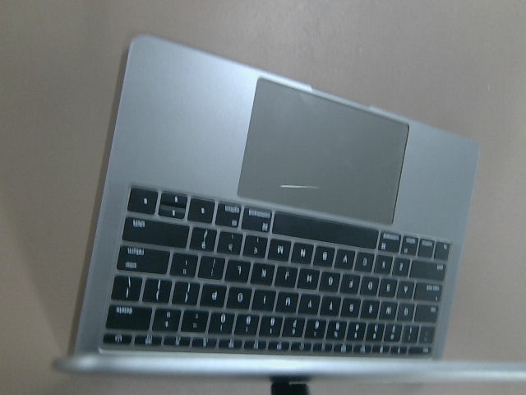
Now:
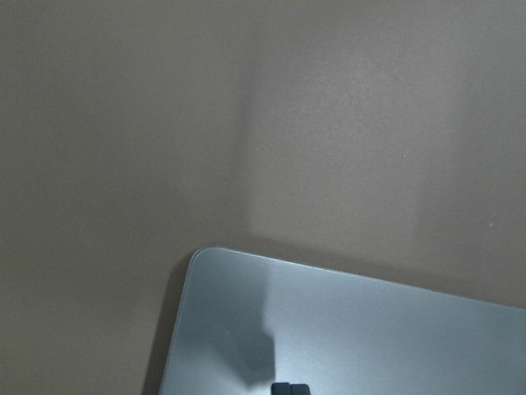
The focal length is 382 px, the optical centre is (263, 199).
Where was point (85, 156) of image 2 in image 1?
out of view
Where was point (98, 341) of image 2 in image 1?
[68, 104]
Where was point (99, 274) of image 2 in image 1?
[66, 55]
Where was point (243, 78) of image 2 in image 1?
out of view
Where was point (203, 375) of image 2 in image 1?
[147, 132]
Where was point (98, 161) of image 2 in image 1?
out of view
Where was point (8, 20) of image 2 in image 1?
out of view
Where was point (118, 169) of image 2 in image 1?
out of view
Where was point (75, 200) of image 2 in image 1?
out of view
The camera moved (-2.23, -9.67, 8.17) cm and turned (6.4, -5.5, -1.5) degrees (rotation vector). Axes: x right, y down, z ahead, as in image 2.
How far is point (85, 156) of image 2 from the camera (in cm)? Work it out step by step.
Match in image 1: out of view, so can't triangulate
Depth ~ 16.9 cm
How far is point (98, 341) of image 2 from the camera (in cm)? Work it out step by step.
Match in image 1: (68, 104)
Lens distortion: small
Without the rotation = (68, 104) rotated by (-6.4, 5.5, 1.5) degrees = (118, 147)
Shift in y = 147 - 341 = -194 px
Pixels from centre = 147 - 199 = -52 px
Depth = (focal length * move down - pixels from centre * move ahead) / shift = (382 * (-9.67) - (-52) * 8.17) / (-194) = (-3693.94 - (-424.84)) / (-194) = -3269.1 / (-194) = 16.9 cm
